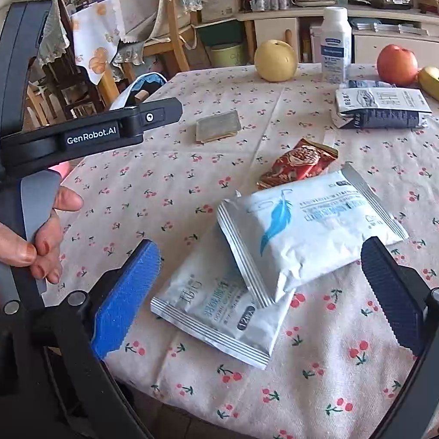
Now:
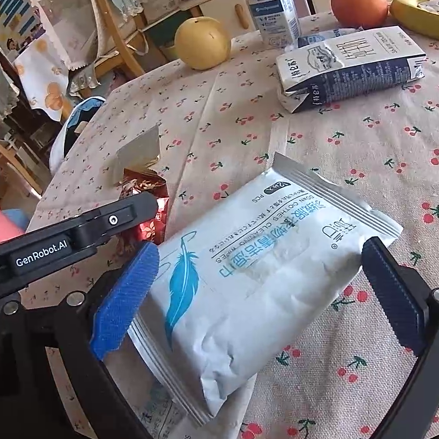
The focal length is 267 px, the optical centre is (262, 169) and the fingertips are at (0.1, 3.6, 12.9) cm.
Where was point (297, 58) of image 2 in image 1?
[350, 94]
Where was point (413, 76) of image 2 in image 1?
[420, 124]
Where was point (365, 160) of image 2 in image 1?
[380, 164]
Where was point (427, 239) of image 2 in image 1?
[409, 209]
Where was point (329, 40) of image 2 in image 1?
[372, 88]
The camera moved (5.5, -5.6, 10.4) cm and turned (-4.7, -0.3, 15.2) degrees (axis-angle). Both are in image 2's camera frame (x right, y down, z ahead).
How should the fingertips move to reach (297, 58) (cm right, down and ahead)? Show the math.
Match in image 1: (350, 94)
Lens distortion: too large to triangulate
Depth by eye ≈ 22.3 cm
Right of the camera ≈ 3.1 cm
Down from the camera ≈ -9.9 cm
Offset = (right, down, depth) - fingertips = (3.1, -9.9, 22.3) - (0.1, 3.6, 12.9) = (3.0, -13.5, 9.4) cm
Between the fingers? no
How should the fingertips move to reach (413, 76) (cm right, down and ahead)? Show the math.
Match in image 1: (420, 124)
Lens distortion: too large to triangulate
Depth by eye ≈ 18.7 cm
Right of the camera ≈ 12.5 cm
Down from the camera ≈ -7.7 cm
Offset = (right, down, depth) - fingertips = (12.5, -7.7, 18.7) - (0.1, 3.6, 12.9) = (12.4, -11.3, 5.8) cm
Between the fingers? no
